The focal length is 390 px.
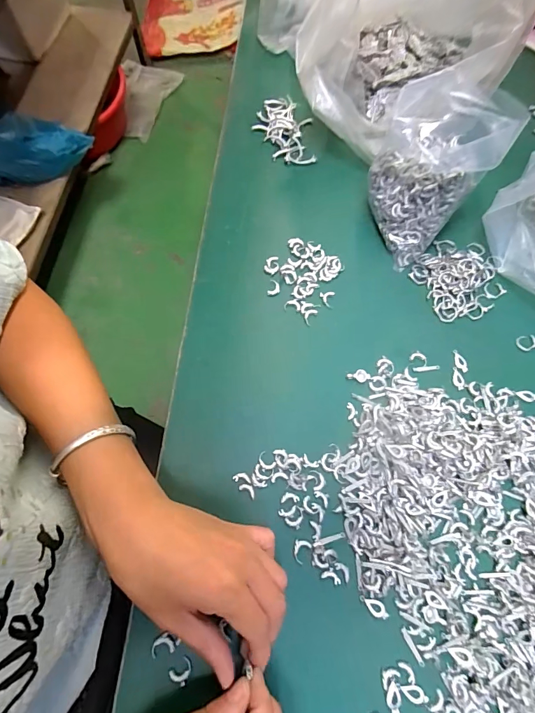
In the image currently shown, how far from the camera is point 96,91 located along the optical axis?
1.206 meters

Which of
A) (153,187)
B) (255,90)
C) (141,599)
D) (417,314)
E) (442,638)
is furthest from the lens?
(153,187)

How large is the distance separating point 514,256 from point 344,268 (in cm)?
16.4

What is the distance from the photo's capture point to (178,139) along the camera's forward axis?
1.363m

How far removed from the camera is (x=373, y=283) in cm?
38.4

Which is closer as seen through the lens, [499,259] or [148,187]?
[499,259]

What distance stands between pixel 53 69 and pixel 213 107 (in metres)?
0.509

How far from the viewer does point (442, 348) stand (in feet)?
1.177

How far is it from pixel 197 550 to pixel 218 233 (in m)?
0.291

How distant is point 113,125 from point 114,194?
0.218 m

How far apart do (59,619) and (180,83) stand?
1.728 metres

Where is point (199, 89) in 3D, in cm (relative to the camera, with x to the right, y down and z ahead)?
(-25.3, -99.7, 145.3)

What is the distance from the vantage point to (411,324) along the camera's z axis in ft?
1.203

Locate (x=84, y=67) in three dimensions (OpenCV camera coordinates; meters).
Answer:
(-0.569, -0.898, 1.205)

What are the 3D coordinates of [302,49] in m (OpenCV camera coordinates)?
(0.032, -0.281, 0.358)

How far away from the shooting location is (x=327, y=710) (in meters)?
0.258

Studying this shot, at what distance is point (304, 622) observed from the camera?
275 mm

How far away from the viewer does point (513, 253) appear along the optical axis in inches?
15.22

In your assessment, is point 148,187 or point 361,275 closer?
point 361,275

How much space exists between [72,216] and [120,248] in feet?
0.715

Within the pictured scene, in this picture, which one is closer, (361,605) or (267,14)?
(361,605)

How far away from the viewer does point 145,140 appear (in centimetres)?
137.4

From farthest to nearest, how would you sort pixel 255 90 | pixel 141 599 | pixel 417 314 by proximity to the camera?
pixel 255 90 → pixel 417 314 → pixel 141 599
